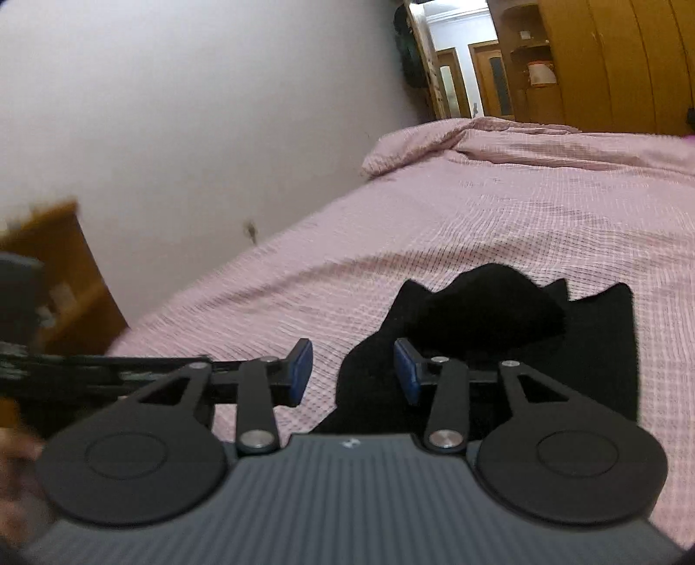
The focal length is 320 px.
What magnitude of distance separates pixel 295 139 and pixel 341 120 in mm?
472

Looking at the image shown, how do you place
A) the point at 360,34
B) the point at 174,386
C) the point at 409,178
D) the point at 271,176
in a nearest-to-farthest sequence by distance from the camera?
the point at 174,386, the point at 409,178, the point at 271,176, the point at 360,34

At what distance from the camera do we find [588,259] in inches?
13.11

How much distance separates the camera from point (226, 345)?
37.5cm

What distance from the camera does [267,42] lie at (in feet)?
5.190

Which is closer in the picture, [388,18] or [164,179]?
[164,179]

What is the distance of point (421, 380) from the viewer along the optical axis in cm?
9.3

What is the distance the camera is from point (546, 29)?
1.694m

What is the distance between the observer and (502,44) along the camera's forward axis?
2322 mm

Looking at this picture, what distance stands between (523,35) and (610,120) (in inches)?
46.94

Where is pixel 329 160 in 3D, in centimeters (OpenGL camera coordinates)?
(-16.5, 76.2, -212.5)

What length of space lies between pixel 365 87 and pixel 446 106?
2.547ft

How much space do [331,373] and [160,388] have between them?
0.237 meters

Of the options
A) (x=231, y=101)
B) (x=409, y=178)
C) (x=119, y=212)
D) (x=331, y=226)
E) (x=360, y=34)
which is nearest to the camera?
(x=331, y=226)

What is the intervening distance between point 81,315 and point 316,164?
164.5cm

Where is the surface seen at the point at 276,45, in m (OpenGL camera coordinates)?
(-0.481, 1.428, -1.641)

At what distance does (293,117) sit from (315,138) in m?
0.221

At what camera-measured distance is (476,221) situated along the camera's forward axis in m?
0.516

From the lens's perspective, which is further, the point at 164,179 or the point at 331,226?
the point at 164,179

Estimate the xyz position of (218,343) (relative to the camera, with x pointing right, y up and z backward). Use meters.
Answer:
(-0.172, -0.092, -0.384)

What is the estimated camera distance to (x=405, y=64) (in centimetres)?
252.8

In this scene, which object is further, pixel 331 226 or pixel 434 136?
pixel 434 136

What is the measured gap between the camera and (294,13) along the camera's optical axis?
1.674 metres
